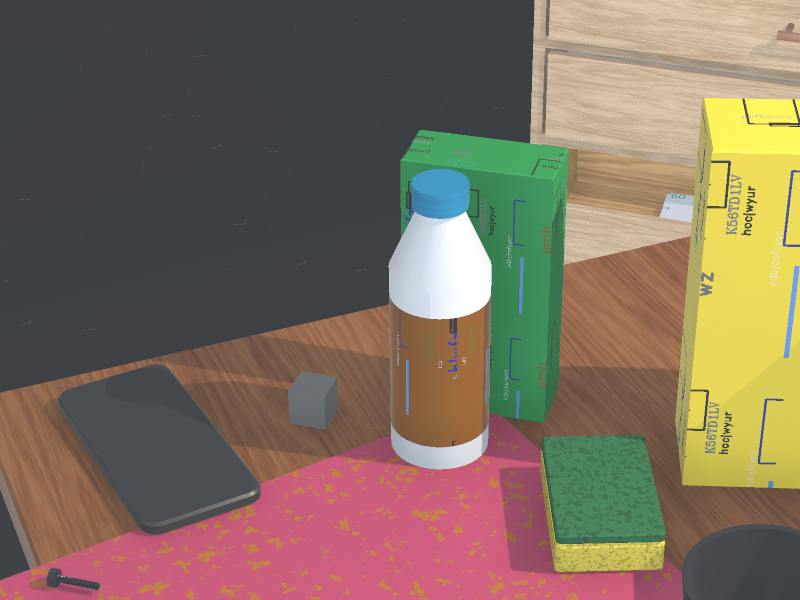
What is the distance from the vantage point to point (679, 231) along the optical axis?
213.6 cm

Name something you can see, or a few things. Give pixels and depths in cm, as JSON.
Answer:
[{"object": "phone", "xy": [158, 449], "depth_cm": 102.4}, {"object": "block", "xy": [313, 400], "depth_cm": 104.7}]

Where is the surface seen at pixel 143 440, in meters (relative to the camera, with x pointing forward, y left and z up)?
(1.031, 0.142, -0.078)

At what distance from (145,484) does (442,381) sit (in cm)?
16.9

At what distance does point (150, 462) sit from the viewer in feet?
3.327

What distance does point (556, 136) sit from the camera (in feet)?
7.474

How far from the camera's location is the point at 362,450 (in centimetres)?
103.5

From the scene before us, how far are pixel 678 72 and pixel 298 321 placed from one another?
1.993 ft

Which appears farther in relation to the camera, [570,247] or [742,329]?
[570,247]

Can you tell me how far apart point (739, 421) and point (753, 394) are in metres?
0.018

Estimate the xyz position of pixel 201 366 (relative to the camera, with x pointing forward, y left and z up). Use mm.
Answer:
(1111, 119, -40)

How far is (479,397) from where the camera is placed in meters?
1.007

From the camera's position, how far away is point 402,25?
10.702 ft

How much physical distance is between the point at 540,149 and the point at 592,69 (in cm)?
123.8

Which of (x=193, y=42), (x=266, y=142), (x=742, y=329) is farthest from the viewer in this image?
(x=193, y=42)

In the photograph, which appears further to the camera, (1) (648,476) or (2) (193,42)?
(2) (193,42)

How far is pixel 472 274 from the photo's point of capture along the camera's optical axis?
964 mm

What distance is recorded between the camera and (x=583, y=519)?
942 millimetres
